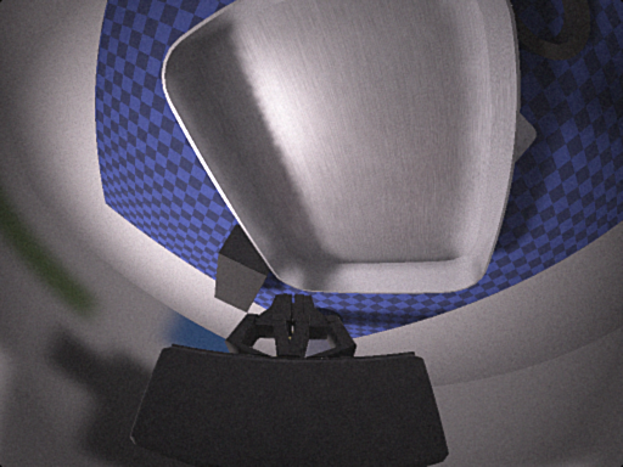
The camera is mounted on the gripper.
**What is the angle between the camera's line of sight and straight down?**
49 deg

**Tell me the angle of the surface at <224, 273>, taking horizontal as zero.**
0 deg

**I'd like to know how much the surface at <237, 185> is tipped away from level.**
90 deg

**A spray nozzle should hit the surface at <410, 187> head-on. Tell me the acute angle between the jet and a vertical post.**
0 deg

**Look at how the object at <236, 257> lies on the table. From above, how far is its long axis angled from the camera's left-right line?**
67 deg

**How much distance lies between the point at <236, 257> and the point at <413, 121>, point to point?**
28 centimetres

